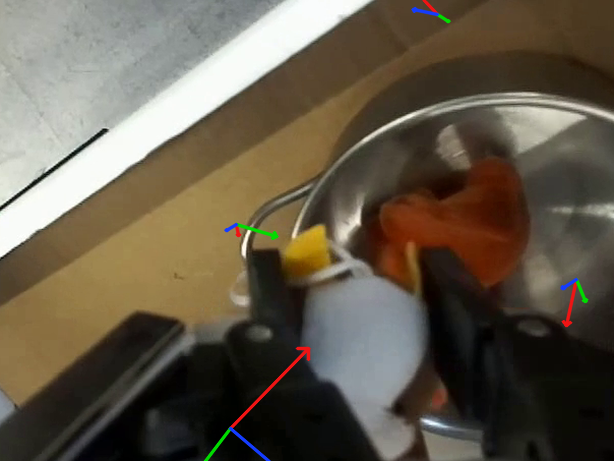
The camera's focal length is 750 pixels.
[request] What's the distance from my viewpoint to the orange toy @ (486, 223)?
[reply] About 9.1 inches.
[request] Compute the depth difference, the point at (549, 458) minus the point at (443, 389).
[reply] About -3.2 inches.
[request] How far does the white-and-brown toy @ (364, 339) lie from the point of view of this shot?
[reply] About 6.5 inches.
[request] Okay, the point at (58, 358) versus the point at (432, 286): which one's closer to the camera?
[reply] The point at (432, 286).
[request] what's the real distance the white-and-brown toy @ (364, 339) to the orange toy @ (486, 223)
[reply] About 3.2 inches.
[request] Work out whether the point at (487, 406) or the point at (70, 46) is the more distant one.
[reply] The point at (70, 46).
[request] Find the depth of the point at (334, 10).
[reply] About 7.0 inches.
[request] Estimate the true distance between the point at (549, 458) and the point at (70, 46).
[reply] About 32.5 inches.
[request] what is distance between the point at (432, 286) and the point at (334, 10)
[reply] About 2.7 inches.
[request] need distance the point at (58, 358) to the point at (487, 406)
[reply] About 9.9 inches.
